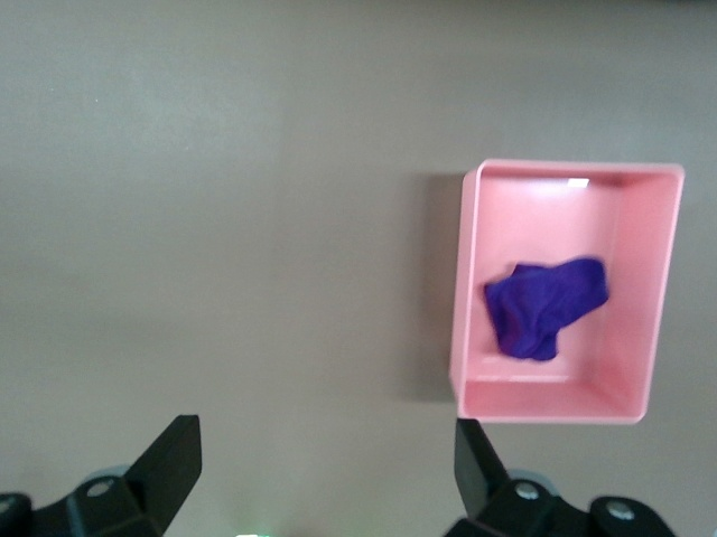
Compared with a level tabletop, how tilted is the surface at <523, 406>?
87°
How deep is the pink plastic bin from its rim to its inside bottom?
4 inches
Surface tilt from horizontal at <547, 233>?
1°
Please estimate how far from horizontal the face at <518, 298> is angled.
17°
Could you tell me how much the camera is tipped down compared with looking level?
79°
